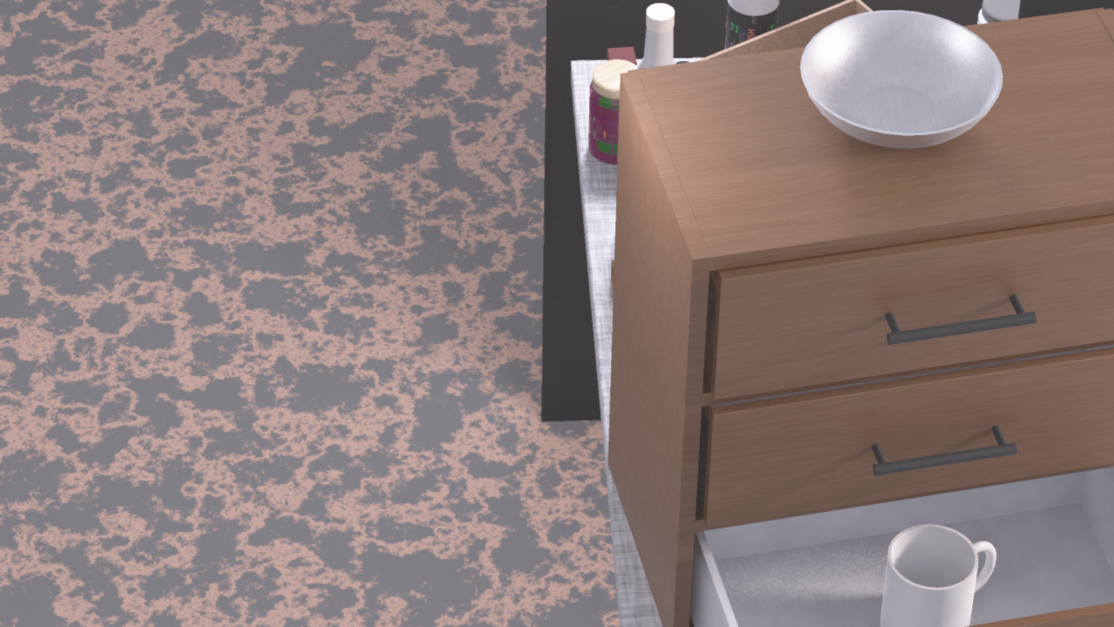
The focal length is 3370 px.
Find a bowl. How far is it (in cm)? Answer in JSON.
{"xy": [901, 77], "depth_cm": 317.3}
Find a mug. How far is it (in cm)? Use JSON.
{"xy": [932, 577], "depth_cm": 335.0}
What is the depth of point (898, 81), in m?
3.170
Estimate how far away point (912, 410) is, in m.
3.161
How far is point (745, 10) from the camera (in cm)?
391.2
